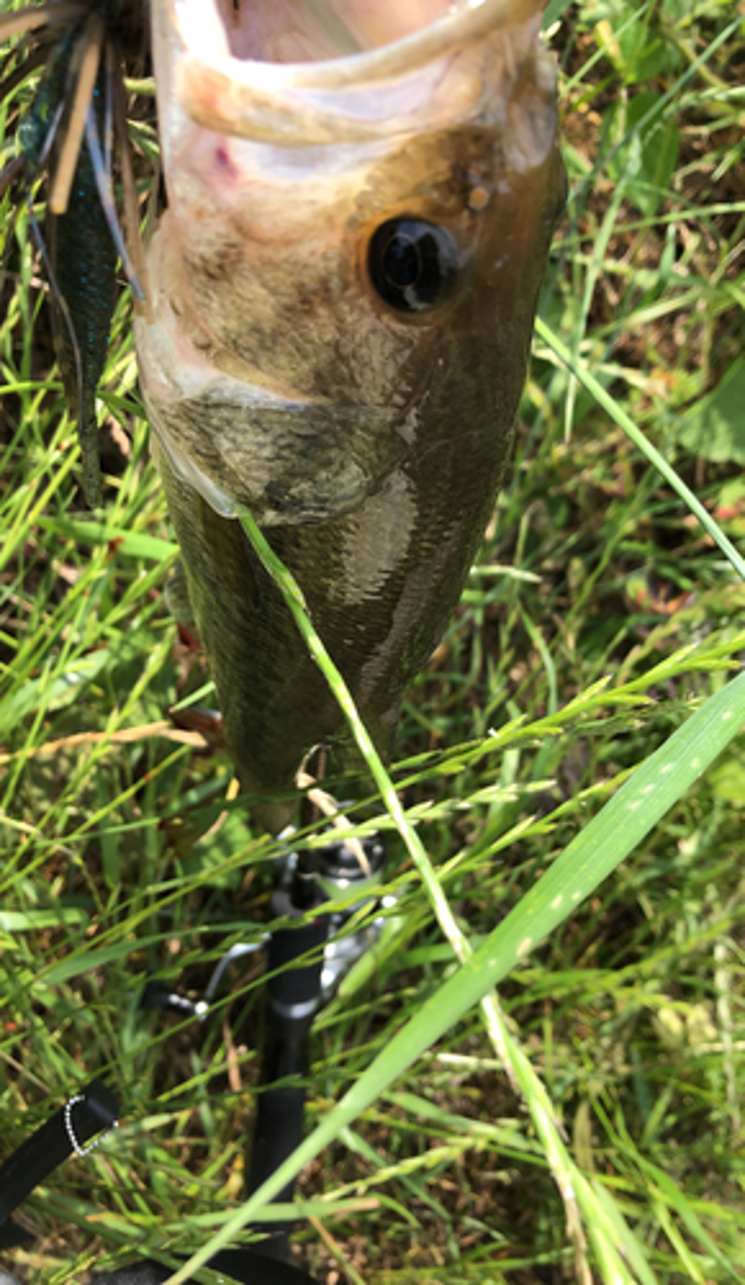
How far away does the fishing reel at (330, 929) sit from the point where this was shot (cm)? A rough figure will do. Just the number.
52
